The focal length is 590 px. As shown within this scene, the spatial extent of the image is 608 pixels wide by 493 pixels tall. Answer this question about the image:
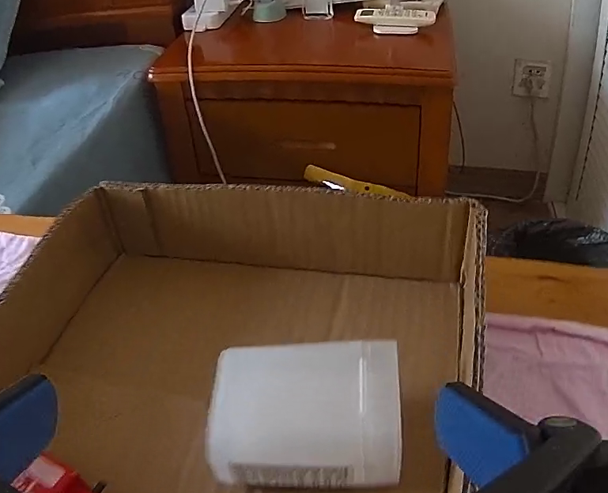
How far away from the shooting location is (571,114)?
1.19m

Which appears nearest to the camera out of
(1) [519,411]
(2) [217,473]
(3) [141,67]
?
(2) [217,473]

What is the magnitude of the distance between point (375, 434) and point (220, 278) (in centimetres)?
18.6

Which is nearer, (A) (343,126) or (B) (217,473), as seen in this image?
(B) (217,473)

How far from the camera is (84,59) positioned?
1.00m

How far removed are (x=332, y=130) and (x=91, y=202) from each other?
583mm

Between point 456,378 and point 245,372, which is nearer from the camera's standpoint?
point 245,372

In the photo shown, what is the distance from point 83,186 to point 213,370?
0.55 m

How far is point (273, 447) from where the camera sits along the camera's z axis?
9.27 inches

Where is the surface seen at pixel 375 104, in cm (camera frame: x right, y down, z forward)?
(11.0, -21.2, 86.5)

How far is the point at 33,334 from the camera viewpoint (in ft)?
1.06

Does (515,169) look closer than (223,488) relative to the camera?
No

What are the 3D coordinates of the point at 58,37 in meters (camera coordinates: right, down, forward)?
(-0.484, -0.422, 1.058)

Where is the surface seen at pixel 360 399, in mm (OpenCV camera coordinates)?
(24, 64, 243)

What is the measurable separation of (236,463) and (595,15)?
3.811 ft

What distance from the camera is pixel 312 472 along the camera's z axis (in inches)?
9.09

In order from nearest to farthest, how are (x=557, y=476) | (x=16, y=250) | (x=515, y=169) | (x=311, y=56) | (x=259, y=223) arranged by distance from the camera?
(x=557, y=476) < (x=259, y=223) < (x=16, y=250) < (x=311, y=56) < (x=515, y=169)

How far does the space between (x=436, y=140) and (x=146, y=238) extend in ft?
1.99

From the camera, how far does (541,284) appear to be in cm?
37.8

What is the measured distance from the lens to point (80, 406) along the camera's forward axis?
1.010 feet

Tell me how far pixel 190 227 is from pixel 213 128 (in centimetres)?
57.9

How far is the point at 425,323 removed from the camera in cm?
34.2

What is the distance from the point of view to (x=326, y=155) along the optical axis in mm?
936
